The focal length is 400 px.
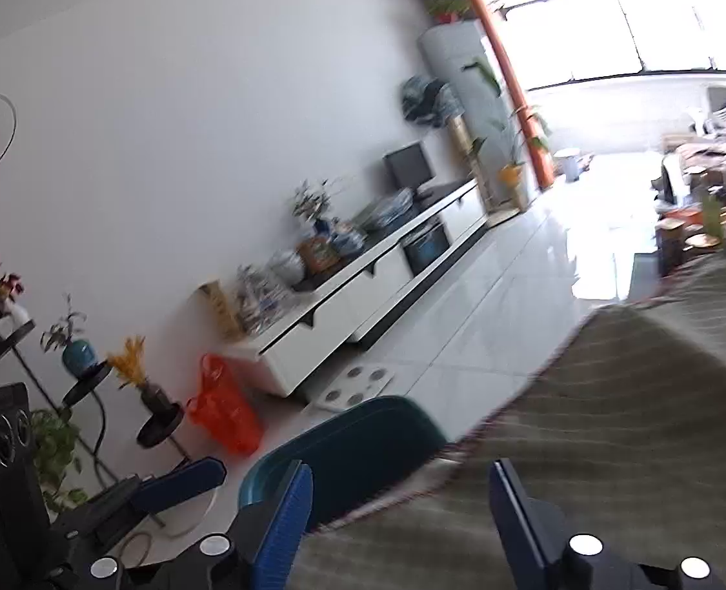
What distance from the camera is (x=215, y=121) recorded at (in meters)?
1.82

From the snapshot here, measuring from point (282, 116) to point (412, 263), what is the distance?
1142 mm

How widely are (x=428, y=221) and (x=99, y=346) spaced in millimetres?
1869

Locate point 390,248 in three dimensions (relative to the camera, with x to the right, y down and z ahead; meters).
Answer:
(0.144, -0.251, 2.113)

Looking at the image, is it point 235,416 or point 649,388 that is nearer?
point 649,388

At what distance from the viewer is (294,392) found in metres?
1.83

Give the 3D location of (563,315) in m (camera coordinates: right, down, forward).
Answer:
(0.860, 0.066, 1.566)

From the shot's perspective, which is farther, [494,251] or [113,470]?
[494,251]

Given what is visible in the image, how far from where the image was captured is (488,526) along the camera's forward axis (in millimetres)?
156

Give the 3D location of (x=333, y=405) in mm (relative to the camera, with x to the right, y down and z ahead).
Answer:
(-127, 462, 1637)

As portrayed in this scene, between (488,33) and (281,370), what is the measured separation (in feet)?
10.83

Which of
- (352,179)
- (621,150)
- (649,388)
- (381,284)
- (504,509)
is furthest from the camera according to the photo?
(621,150)

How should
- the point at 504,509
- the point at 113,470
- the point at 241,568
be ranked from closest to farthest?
the point at 241,568 → the point at 504,509 → the point at 113,470

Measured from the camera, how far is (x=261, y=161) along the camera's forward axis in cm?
199.8

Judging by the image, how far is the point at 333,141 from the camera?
7.694 feet

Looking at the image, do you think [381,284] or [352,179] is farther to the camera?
[352,179]

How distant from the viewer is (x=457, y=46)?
2.79m

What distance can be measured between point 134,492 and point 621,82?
506.6 centimetres

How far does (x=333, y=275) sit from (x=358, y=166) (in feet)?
3.18

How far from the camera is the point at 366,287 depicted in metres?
1.97

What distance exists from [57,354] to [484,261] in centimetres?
234.0

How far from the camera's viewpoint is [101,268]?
1.43 meters

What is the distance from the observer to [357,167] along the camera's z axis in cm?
246.6
